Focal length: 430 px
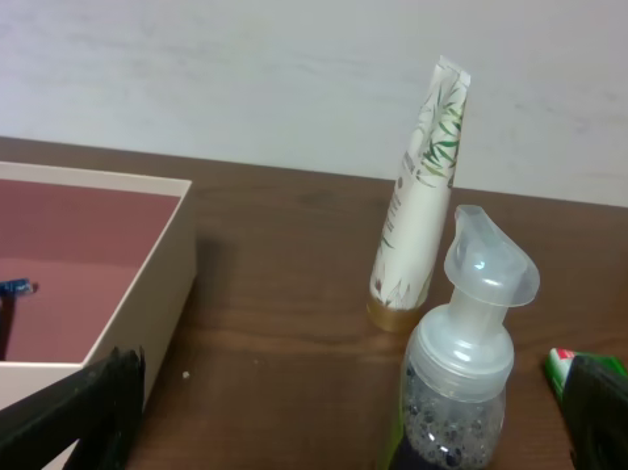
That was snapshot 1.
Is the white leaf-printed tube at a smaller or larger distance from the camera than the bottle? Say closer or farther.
Farther.
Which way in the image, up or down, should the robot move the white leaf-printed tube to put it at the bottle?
Down.
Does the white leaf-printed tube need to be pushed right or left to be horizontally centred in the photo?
Left.
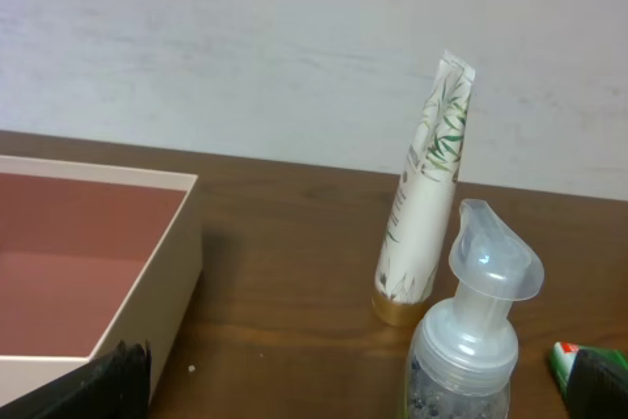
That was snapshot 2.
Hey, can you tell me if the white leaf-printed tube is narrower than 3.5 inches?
Yes.
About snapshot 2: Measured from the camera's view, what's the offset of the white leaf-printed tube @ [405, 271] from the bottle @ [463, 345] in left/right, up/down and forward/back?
Left 0.2 inches, up 0.5 inches, forward 6.3 inches.
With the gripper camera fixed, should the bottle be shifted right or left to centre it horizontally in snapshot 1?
Left.
